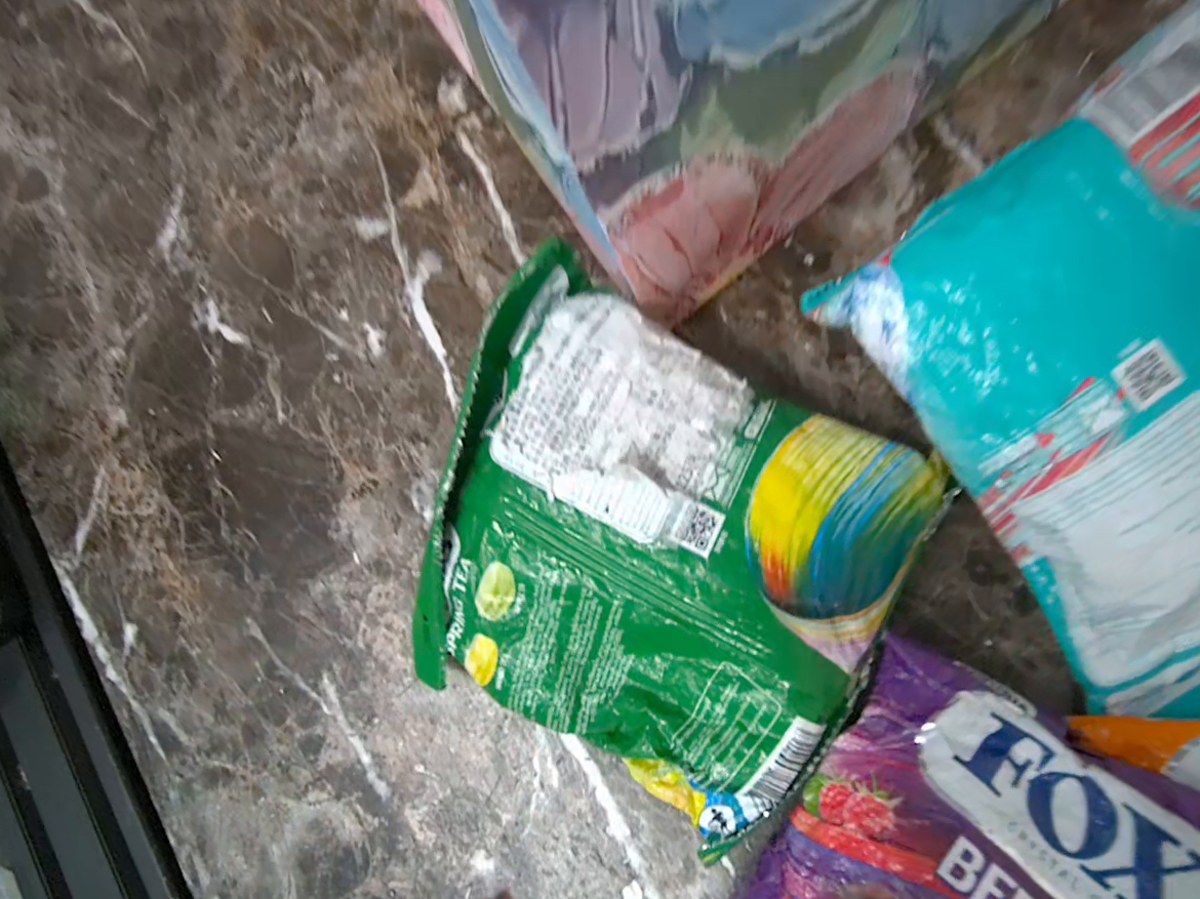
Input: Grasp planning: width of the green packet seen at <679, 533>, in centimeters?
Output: 13 cm
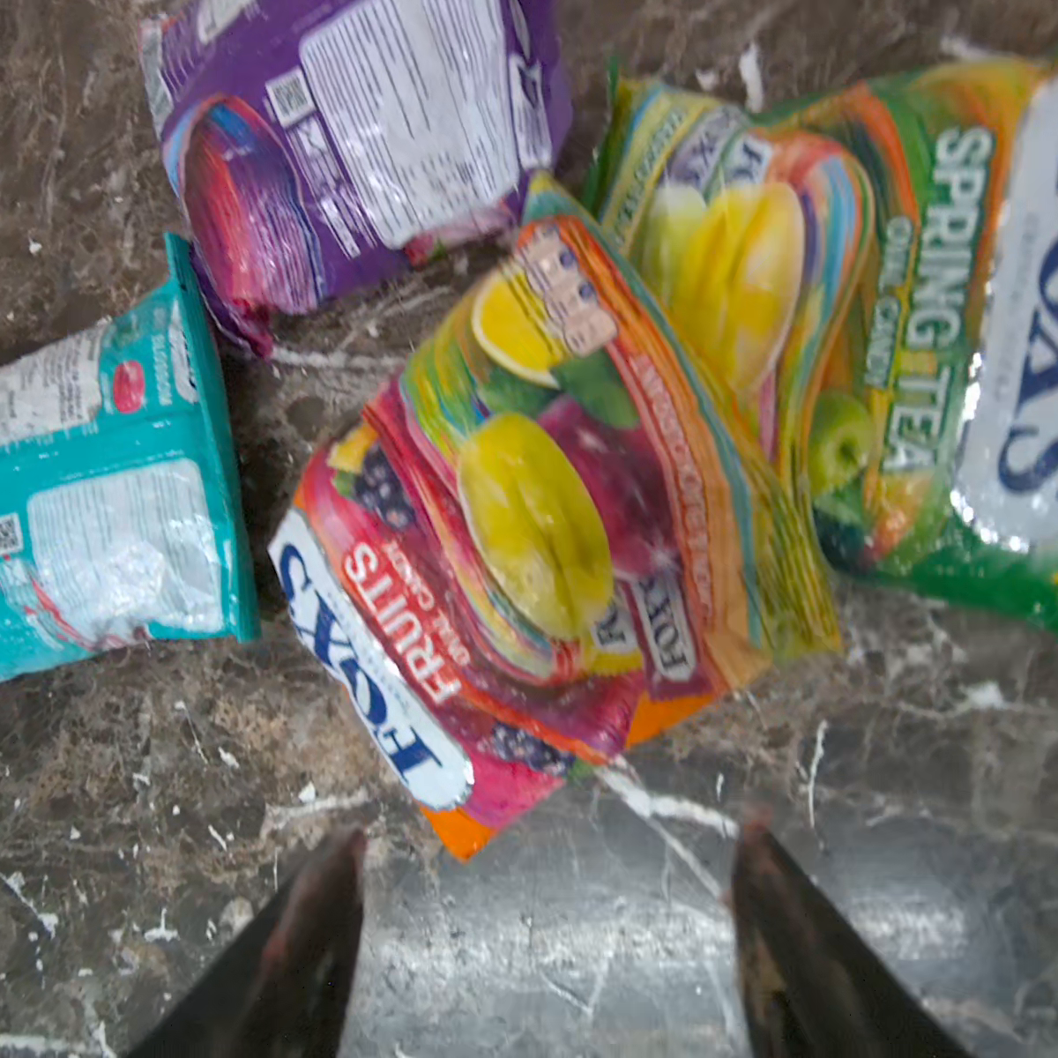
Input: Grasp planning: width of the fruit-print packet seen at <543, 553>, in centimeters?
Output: 13 cm
